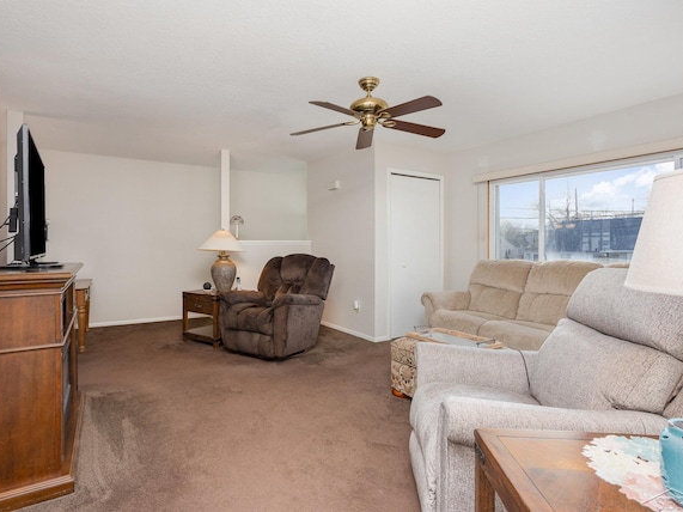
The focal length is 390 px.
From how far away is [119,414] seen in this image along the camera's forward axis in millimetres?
2414

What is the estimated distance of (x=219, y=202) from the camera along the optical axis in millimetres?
5927

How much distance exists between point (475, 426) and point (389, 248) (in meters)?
3.42

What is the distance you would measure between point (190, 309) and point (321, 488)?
9.78ft

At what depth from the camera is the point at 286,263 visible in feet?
14.6

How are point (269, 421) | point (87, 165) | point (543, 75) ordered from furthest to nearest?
point (87, 165) > point (543, 75) > point (269, 421)

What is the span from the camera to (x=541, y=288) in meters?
3.59

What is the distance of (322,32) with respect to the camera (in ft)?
7.13

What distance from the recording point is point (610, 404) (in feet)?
4.22

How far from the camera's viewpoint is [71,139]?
4.24 meters

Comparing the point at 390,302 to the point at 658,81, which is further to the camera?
the point at 390,302

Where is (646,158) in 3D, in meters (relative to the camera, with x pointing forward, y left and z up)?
(3.35, -2.56, 0.82)

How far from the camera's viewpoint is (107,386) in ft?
9.45

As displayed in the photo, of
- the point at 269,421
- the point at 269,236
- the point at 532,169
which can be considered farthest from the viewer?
the point at 269,236

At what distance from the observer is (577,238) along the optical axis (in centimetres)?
391

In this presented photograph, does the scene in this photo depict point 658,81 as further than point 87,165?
No

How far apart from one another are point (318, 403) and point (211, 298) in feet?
6.28

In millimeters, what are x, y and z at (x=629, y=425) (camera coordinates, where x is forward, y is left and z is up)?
(1137, -822, -484)

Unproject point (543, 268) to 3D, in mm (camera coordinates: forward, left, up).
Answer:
(3671, -1874, -117)

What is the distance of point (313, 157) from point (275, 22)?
3.06 metres

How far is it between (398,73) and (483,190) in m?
2.40

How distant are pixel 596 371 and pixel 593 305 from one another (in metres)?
0.32

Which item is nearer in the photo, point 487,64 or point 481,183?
point 487,64
